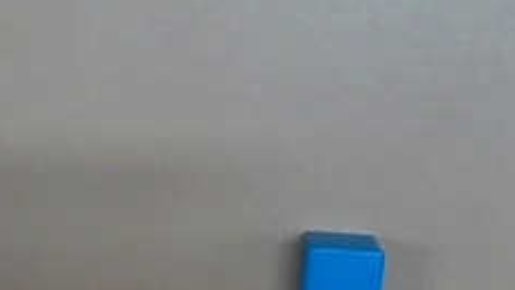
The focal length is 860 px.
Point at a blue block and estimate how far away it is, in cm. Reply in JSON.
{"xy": [343, 266], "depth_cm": 55.0}
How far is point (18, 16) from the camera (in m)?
0.56
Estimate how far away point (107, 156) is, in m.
0.58
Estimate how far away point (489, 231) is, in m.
0.59
